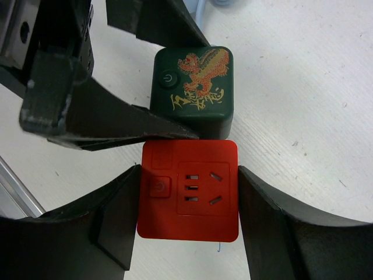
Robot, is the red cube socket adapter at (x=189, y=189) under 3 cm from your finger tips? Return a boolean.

true

